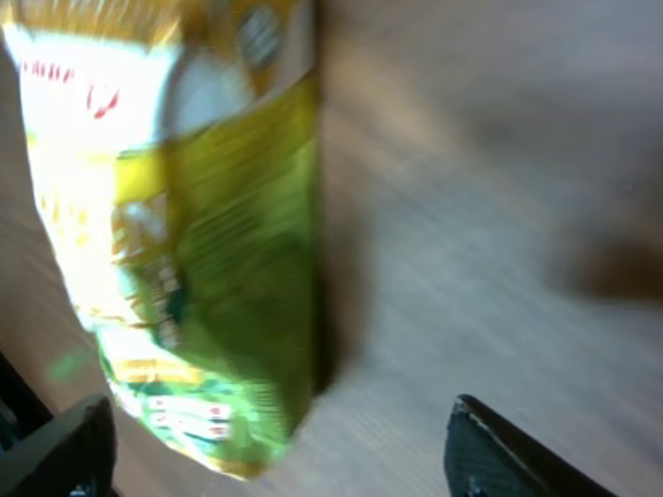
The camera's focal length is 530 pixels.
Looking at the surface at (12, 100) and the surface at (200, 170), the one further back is the surface at (12, 100).
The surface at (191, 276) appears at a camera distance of 109 mm.
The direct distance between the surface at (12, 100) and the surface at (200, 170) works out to 166 mm.
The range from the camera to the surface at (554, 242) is 106 mm.
